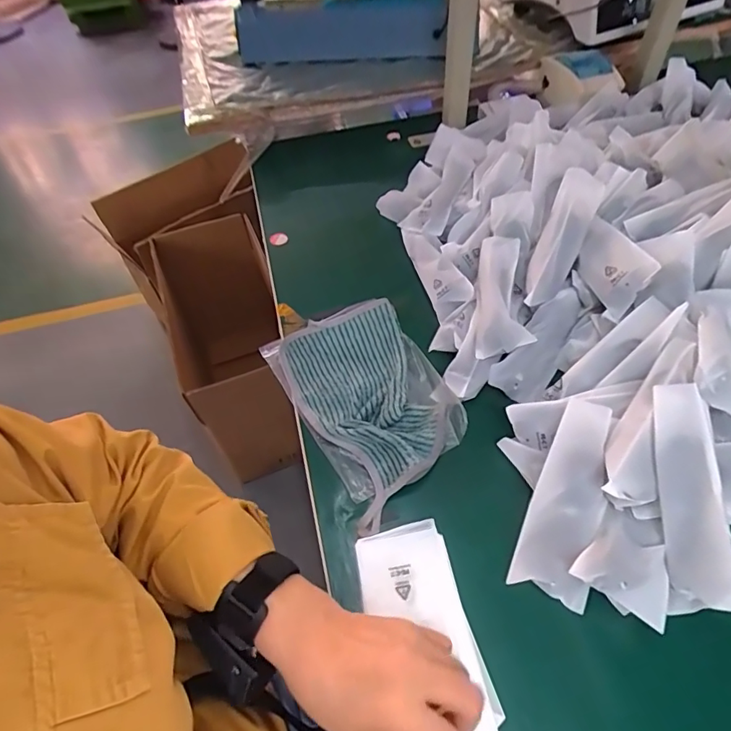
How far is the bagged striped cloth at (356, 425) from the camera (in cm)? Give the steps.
Edge pixels: (274, 342), (376, 533)
Actual size ~ 21.8 cm
Size in the image = sqrt((376 - 274)**2 + (533 - 342)**2) = 217 px
Focal length ~ 480 px
Distance = focal length * actual size / size in the image = 480 * 21.8 / 217 = 48.2 cm
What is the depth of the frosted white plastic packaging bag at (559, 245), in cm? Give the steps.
Edge pixels: (589, 173), (532, 306)
Actual size ~ 15.5 cm
Size in the image = sqrt((589 - 532)**2 + (306 - 173)**2) = 145 px
Distance = focal length * actual size / size in the image = 480 * 15.5 / 145 = 51.3 cm
